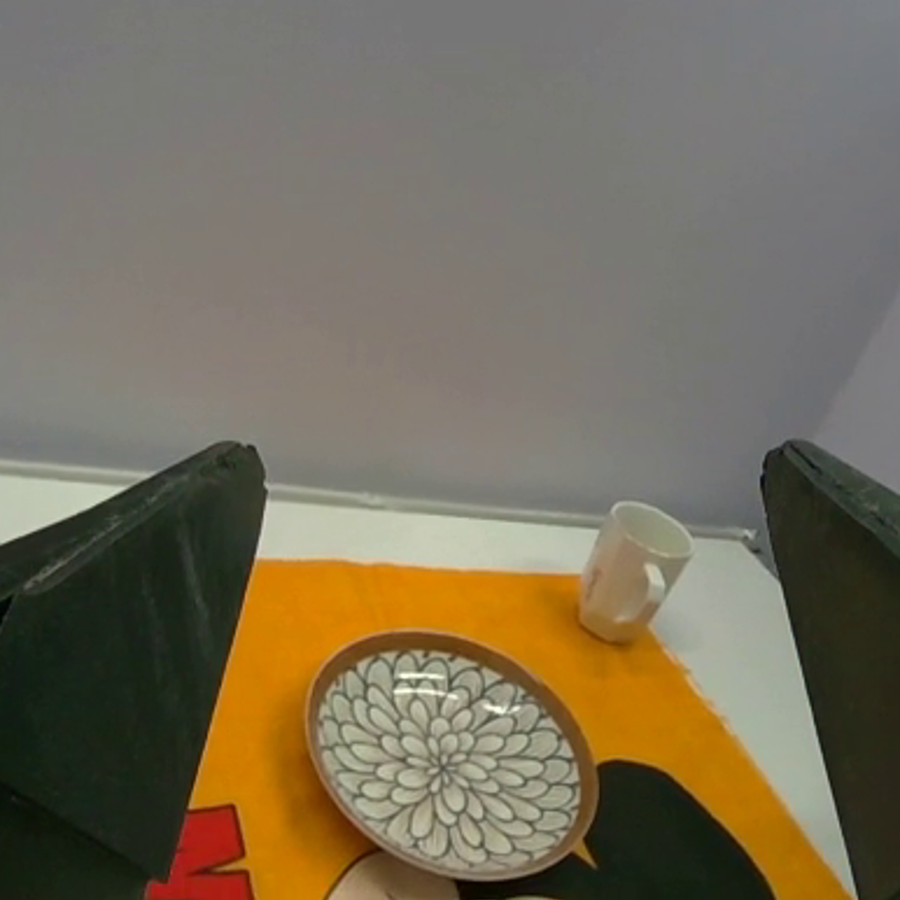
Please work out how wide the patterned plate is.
20.3 cm.

